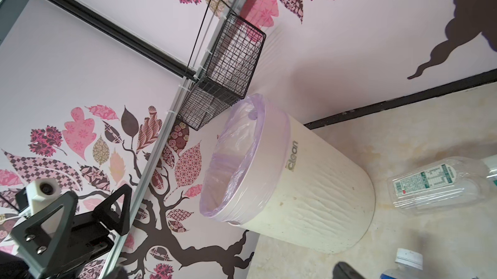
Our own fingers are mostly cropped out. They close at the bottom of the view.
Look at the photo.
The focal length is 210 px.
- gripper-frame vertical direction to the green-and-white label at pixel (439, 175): Down.
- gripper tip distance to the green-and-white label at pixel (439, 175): 372 millimetres.
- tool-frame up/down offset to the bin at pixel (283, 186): Down 109 millimetres.
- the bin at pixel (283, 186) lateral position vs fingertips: Right 91 millimetres.
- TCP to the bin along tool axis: 223 millimetres.
